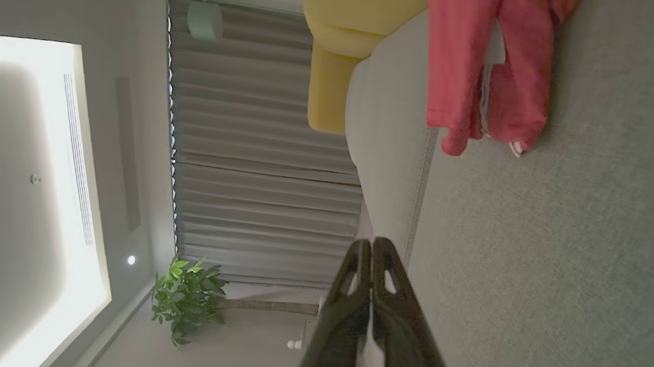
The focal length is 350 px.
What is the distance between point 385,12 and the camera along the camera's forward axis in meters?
0.974

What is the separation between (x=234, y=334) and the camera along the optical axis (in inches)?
131.91

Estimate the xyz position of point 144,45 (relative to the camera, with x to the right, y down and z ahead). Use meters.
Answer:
(-1.617, -1.224, 3.460)

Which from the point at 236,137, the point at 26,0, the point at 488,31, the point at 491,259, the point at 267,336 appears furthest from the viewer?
the point at 236,137

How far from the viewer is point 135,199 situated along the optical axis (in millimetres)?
3754

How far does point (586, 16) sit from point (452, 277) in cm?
19.2

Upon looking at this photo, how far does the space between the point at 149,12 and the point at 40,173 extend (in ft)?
5.418

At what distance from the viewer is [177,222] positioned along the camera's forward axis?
401.7 centimetres

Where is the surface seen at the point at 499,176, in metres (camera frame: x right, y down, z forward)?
(0.113, -0.005, 0.222)

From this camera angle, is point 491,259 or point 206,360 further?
point 206,360

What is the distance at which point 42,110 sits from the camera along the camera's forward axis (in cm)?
269.3

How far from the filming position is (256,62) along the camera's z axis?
3545 millimetres

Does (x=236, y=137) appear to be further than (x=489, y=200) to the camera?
Yes

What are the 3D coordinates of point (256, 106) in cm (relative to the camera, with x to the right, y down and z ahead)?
(-67.7, -75.0, 365.8)

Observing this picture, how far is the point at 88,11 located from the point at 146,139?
117.7 centimetres

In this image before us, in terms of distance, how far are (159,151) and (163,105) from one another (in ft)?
1.476

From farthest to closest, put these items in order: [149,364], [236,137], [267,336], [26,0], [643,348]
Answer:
[236,137], [267,336], [149,364], [26,0], [643,348]

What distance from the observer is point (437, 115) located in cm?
29.4

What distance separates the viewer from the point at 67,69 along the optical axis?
109.71 inches

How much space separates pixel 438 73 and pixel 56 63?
326.7cm

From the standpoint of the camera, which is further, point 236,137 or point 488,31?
point 236,137

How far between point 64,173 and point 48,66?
0.785 m

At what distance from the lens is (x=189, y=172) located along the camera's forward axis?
385.5 centimetres
